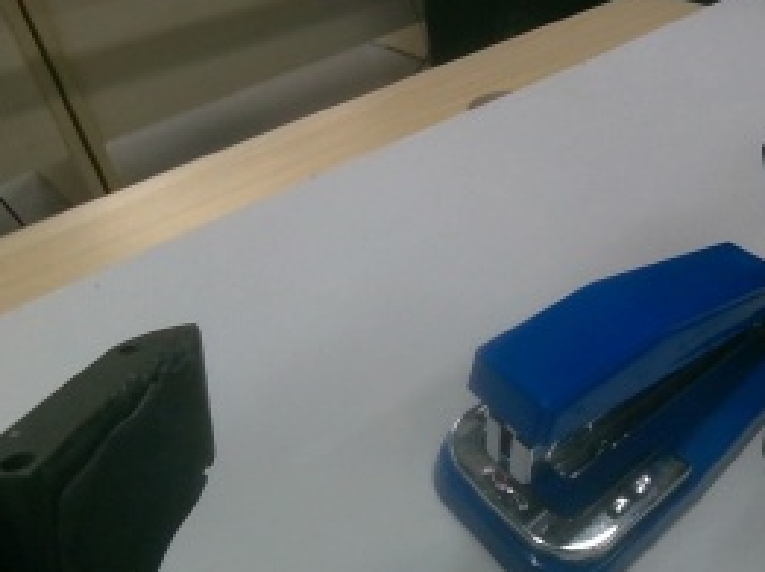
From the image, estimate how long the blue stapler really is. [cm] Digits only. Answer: 11.6
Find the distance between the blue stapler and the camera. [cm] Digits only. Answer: 14.4
